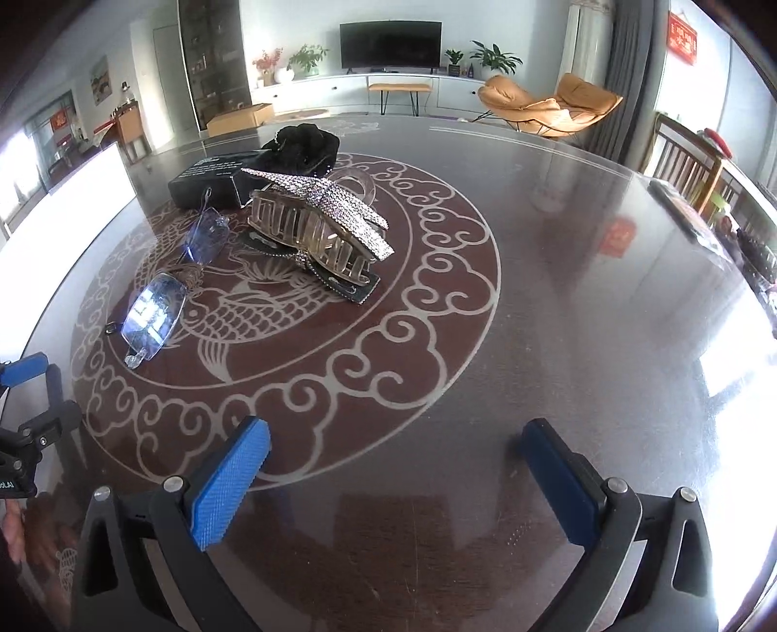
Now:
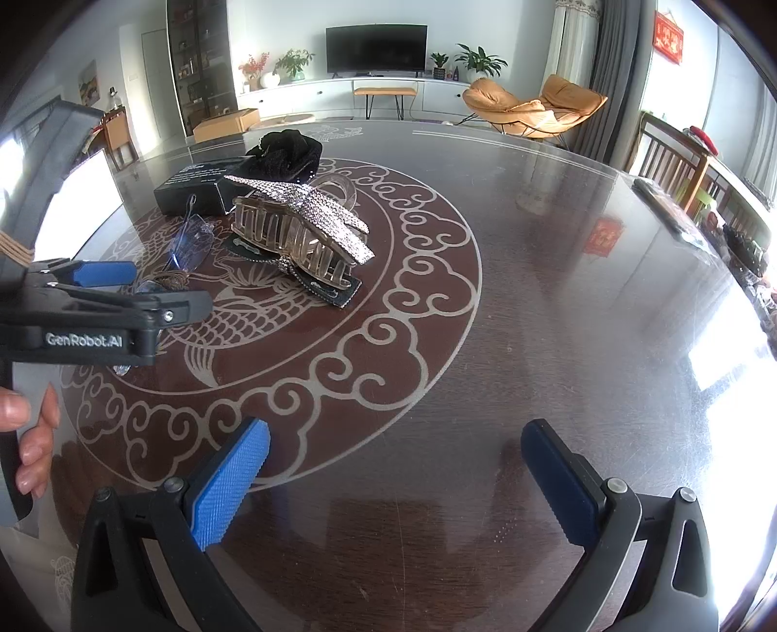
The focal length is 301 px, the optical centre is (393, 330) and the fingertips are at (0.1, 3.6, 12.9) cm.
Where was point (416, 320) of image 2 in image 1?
[435, 318]
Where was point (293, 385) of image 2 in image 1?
[309, 381]
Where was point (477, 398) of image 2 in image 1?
[495, 399]
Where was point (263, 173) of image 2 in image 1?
[280, 167]
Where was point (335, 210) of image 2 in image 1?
[355, 205]
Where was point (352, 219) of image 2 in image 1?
[371, 214]
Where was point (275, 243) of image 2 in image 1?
[292, 238]
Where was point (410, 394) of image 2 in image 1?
[428, 393]
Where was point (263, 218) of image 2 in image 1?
[280, 212]
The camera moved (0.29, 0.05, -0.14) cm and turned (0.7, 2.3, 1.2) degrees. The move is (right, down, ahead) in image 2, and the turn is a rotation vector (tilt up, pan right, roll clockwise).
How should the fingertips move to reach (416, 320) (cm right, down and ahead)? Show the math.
In image 1: (435, 318)
Lens distortion: small
With the camera's turn undone = (435, 318) rotated by (-0.7, -2.3, -1.2) degrees = (423, 321)
Disparity in x = 423 - 416 = 7 px, too small to triangulate
Depth: about 14.1 cm
Right of the camera = (x - centre x) * depth / focal length = (416 - 393) * 14.1 / 301 = 1.1 cm
Down from the camera = (y - centre y) * depth / focal length = (320 - 330) * 14.1 / 301 = -0.5 cm
From the fingertips = (right, down, depth) - fingertips = (1.1, -0.5, 14.1) - (0.1, 3.6, 12.9) = (1.0, -4.1, 1.2) cm
If I closed now, would that point be between the fingertips? no
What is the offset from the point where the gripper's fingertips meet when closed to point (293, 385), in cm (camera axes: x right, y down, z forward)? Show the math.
In image 1: (309, 381)
Lens distortion: small
With the camera's turn undone = (309, 381) rotated by (-0.7, -2.3, -1.2) degrees = (297, 387)
Disparity in x = 297 - 293 = 4 px, too small to triangulate
Depth: about 11.8 cm
Right of the camera: about -4.2 cm
Down from the camera: about 2.3 cm
From the fingertips = (right, down, depth) - fingertips = (-4.2, 2.3, 11.8) - (0.1, 3.6, 12.9) = (-4.3, -1.3, -1.1) cm
If I closed now, would that point be between the fingertips? maybe
